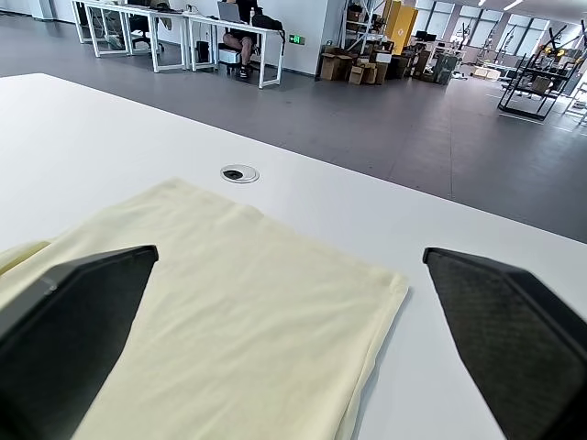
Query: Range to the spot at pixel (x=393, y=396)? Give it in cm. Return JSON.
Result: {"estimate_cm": 19.3}
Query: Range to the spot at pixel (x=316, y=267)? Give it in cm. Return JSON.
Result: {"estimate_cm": 28.4}
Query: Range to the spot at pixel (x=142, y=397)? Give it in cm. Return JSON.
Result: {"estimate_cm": 17.3}
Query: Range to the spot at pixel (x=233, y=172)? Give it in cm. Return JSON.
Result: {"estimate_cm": 42.3}
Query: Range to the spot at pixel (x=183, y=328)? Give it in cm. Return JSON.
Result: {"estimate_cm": 21.3}
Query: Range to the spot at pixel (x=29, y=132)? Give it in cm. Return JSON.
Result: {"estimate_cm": 44.7}
